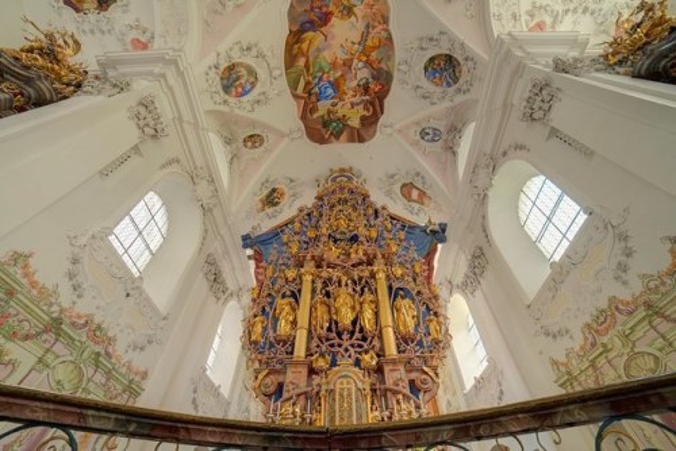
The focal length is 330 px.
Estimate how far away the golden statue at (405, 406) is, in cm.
476.4
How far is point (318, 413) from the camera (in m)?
4.734
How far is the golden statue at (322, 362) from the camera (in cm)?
551.6
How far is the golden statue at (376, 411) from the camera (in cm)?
469.1
